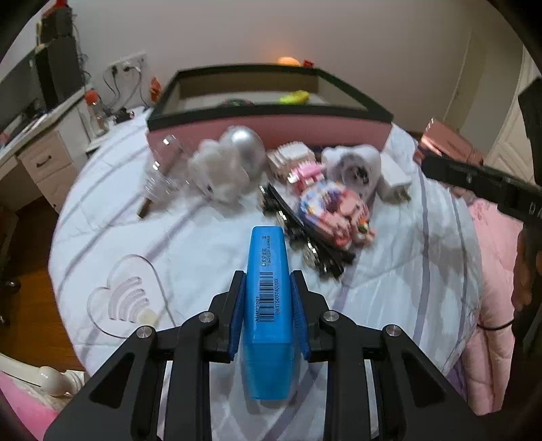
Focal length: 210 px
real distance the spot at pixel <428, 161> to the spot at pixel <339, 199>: 7.5 cm
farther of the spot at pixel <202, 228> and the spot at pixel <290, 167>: The spot at pixel <290, 167>
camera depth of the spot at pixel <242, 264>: 13.3 cm
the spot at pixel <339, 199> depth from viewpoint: 15.0 cm
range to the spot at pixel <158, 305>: 11.0 cm
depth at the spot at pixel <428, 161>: 10.6 cm
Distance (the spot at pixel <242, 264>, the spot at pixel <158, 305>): 6.1 cm
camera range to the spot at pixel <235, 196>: 15.8 cm
